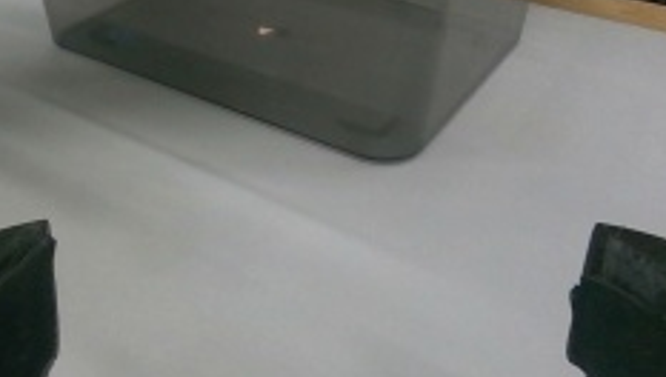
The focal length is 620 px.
What's the depth to the bin near (275, 21)?

approximately 25.2 cm

